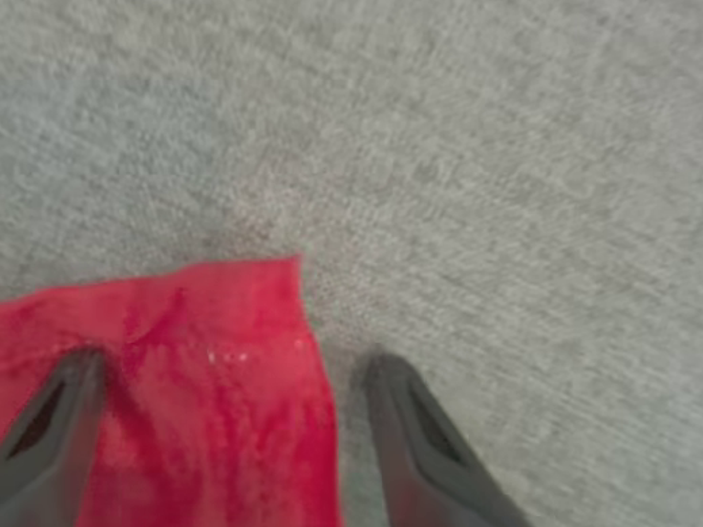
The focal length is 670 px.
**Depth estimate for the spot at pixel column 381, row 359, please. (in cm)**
10.0 cm

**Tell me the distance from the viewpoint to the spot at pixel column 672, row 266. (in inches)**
4.5 in

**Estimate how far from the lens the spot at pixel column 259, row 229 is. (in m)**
0.096 m

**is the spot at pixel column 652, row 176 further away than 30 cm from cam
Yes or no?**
no

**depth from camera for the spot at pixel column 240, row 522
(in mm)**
94 mm

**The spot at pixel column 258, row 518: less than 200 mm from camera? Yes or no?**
yes

